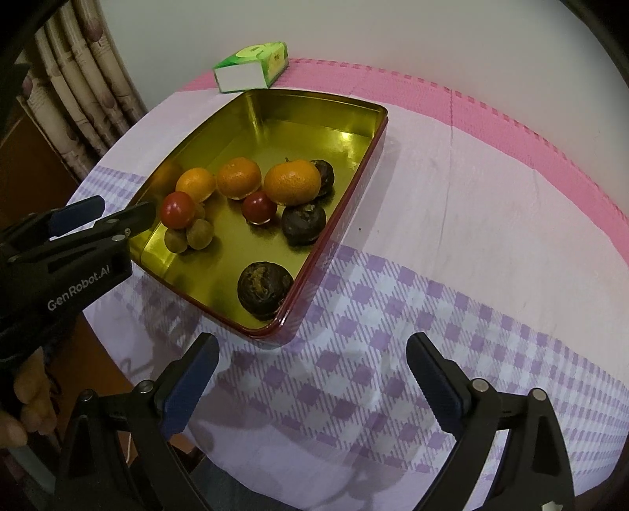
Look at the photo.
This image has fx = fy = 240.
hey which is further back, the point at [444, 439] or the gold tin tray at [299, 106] The gold tin tray at [299, 106].
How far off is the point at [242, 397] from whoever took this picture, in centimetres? 14.5 cm.
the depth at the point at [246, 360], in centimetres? 15.6 cm.
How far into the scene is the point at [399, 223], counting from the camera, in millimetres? 195 mm.
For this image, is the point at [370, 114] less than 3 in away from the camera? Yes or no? No.
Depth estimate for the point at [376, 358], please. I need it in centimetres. 15.2 cm.
